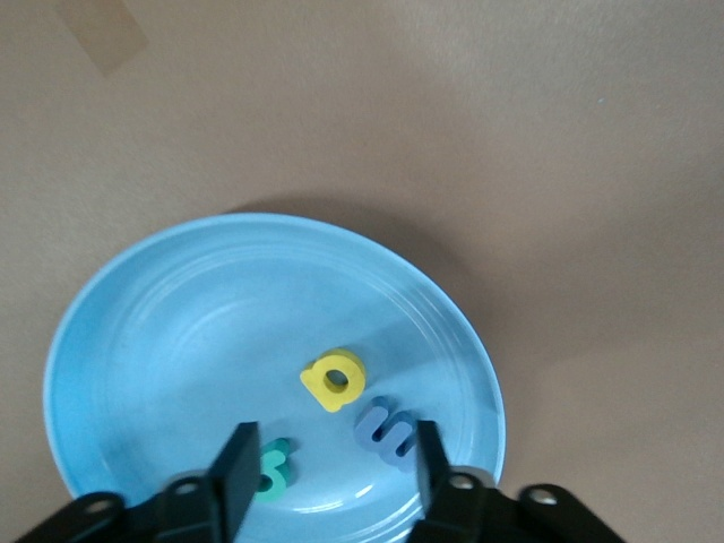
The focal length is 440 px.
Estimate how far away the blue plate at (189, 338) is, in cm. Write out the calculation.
True size ≈ 18.6 cm
Edges: (47, 369), (498, 386)
Size in pixels = √((498 - 47)² + (386 - 369)²) = 451 px
Distance = focal length × true size / size in pixels = 440 × 18.6 / 451 = 18.1 cm
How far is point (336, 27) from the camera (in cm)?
16.3
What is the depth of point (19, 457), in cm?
22.6
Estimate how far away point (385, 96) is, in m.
0.169
